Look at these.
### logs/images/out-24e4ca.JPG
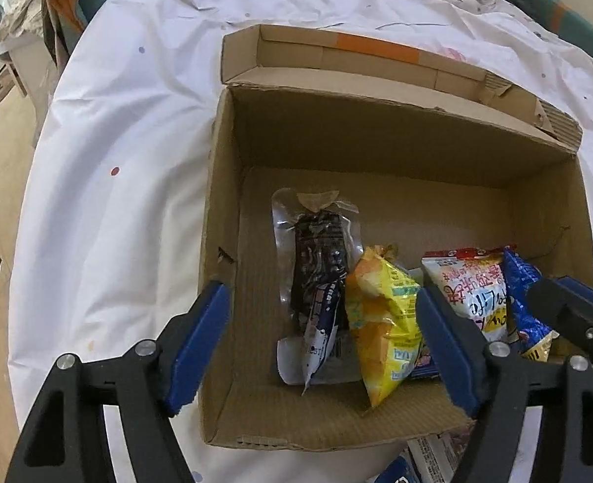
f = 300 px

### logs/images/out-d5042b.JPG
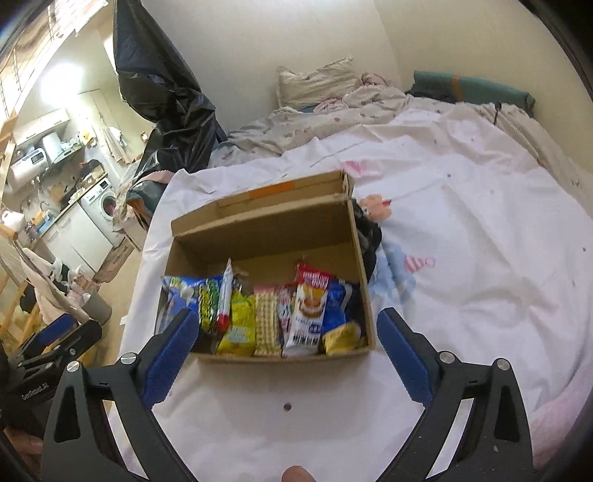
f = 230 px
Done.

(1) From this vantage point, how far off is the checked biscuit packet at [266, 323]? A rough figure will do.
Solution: 27 centimetres
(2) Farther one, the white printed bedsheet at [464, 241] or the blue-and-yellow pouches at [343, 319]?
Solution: The white printed bedsheet
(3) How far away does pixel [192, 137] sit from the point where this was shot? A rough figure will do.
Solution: 77 centimetres
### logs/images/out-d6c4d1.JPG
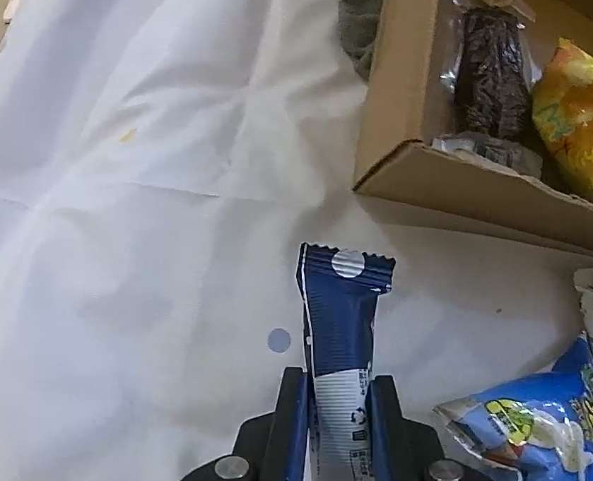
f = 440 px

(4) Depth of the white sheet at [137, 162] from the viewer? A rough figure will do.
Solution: 21 centimetres
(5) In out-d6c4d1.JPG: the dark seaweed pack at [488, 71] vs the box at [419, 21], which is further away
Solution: The dark seaweed pack
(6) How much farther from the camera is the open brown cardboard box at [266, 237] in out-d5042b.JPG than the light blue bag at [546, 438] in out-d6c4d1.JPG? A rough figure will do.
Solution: 21 centimetres
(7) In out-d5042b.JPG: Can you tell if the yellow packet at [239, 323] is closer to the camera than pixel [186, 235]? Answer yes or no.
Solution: Yes
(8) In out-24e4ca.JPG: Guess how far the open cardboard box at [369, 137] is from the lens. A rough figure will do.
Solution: 19 centimetres
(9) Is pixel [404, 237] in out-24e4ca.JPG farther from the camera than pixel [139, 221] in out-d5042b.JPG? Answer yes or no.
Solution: No
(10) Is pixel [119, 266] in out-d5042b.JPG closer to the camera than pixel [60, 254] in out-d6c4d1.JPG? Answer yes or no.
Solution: No
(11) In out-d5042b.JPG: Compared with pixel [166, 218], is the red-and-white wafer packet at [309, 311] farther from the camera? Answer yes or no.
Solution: No
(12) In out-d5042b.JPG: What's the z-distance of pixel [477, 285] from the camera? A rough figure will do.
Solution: 23 centimetres
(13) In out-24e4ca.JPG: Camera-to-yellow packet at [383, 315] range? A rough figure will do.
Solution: 17 centimetres
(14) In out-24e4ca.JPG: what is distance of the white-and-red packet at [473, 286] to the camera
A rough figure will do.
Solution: 19 centimetres
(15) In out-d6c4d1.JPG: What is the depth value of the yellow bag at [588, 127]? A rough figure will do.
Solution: 17 centimetres
